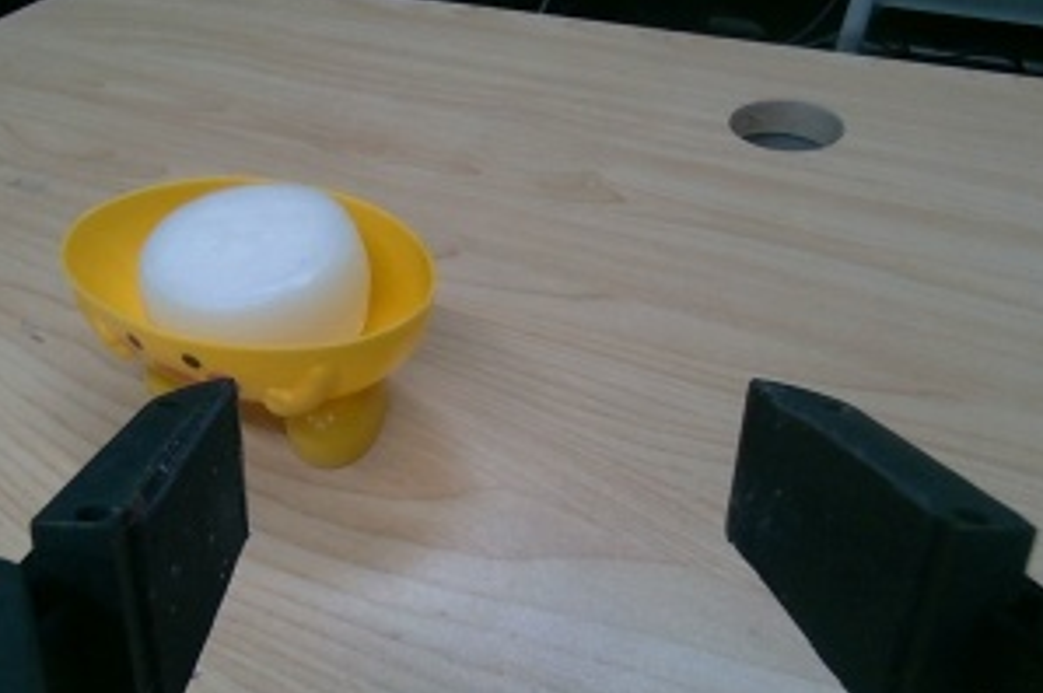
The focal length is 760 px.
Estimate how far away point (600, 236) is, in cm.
30.7
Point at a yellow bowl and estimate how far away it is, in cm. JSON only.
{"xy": [316, 383], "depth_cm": 20.2}
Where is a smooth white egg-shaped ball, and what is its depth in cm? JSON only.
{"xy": [253, 271], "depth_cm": 20.6}
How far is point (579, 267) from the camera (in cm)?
29.4
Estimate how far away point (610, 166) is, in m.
0.342
